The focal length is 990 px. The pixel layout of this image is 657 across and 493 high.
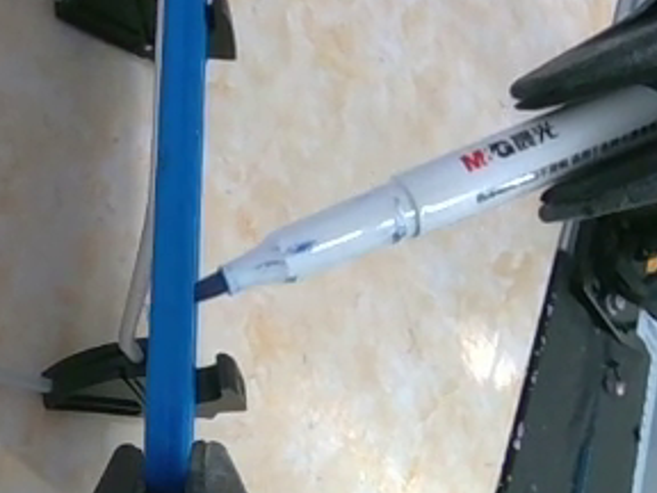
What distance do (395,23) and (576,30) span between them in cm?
23.8

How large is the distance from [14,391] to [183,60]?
0.659 ft

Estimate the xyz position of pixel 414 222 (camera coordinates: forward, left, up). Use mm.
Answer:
(148, -12, 3)

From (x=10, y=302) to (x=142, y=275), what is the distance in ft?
0.19

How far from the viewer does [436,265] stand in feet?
1.74

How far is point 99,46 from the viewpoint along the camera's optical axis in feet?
1.25

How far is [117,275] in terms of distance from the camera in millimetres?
358

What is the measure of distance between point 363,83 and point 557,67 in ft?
1.22

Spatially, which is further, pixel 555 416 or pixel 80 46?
pixel 555 416

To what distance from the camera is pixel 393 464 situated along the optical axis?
45.9 cm

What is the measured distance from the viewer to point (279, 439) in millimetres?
404

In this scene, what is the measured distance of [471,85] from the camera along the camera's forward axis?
60.9 centimetres

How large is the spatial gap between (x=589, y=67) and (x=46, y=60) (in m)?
0.26

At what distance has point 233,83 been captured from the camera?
440mm

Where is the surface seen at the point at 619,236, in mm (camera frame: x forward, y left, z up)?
(687, -186, 5)

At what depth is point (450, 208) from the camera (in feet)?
0.49

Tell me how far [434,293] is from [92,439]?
24.0 cm

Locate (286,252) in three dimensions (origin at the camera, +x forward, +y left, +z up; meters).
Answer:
(0.143, 0.007, -0.001)

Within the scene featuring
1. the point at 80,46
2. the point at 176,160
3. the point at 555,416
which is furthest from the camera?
the point at 555,416

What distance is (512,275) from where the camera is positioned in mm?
593

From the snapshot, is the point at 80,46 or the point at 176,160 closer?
the point at 176,160

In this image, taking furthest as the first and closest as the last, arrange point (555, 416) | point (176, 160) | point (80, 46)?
point (555, 416)
point (80, 46)
point (176, 160)
